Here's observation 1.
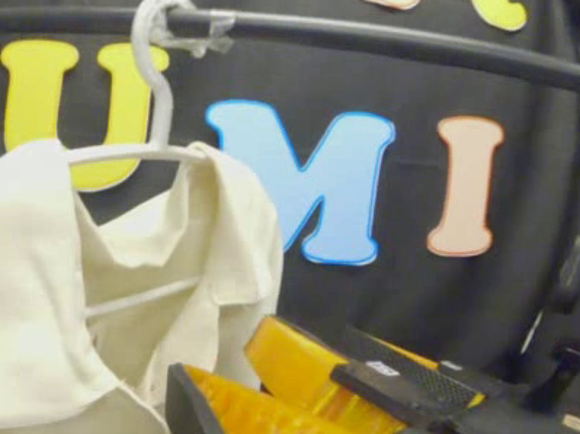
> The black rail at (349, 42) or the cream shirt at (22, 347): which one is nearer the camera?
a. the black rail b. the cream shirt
b
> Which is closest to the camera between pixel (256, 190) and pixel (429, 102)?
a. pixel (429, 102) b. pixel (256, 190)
b
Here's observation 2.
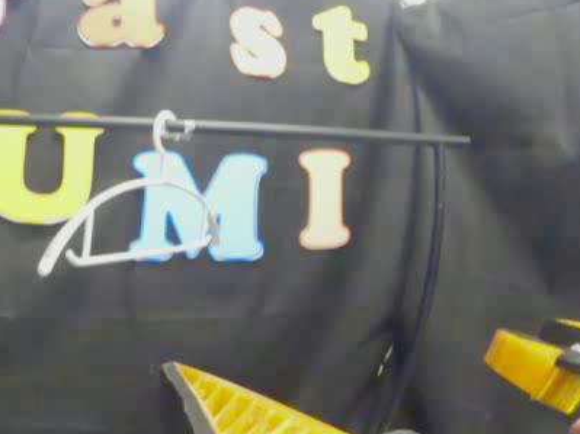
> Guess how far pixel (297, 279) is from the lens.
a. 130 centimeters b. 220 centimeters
a
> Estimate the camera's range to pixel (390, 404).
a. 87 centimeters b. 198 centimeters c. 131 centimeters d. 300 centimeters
c
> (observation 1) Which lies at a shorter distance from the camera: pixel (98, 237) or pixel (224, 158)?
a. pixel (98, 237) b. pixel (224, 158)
a
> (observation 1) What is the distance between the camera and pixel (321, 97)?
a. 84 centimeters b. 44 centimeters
a
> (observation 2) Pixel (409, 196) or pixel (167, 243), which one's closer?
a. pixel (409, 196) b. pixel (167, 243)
b
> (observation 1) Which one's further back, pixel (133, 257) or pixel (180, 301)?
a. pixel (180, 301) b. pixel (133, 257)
a
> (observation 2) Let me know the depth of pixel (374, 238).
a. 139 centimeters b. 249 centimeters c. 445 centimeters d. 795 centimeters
a
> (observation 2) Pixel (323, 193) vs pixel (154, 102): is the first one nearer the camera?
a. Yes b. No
b
